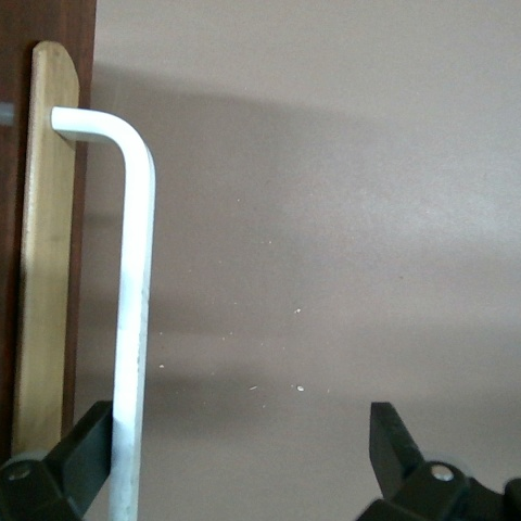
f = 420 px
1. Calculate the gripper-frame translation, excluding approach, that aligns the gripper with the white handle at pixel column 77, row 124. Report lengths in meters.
Left by 0.051 metres; up by 0.109 metres.
